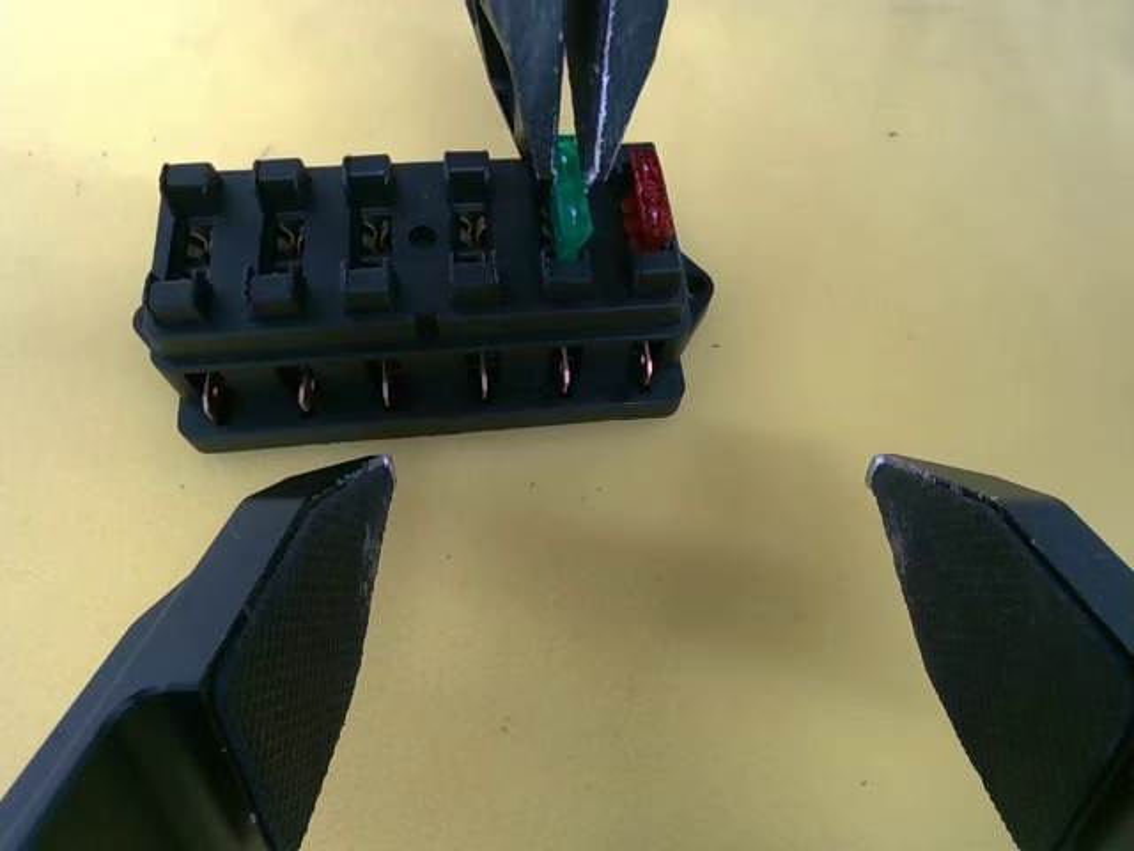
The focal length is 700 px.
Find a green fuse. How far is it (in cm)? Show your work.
Location: (567, 217)
Edge pixels: (563, 133), (576, 257)
Size in pixels = √((576 − 563)² + (257 − 133)²) = 125 px
True size ≈ 2.0 cm
Distance = focal length × true size ÷ size in pixels = 700 × 2.0 ÷ 125 = 11.2 cm
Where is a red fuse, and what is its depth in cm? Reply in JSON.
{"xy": [647, 199], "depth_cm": 12.2}
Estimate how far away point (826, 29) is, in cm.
19.5
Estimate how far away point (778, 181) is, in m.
0.17
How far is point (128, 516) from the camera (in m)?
0.13
